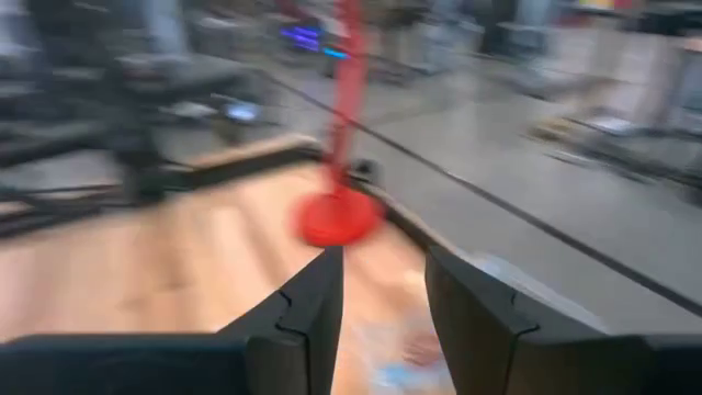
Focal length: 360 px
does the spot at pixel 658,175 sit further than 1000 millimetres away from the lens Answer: yes
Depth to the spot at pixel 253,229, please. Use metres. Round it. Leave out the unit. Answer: 0.60
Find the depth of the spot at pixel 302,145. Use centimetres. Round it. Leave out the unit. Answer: 86
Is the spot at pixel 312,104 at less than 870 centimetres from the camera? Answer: yes
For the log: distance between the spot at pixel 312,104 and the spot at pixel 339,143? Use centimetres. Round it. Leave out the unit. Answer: 354
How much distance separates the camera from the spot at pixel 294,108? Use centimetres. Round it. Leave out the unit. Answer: 383
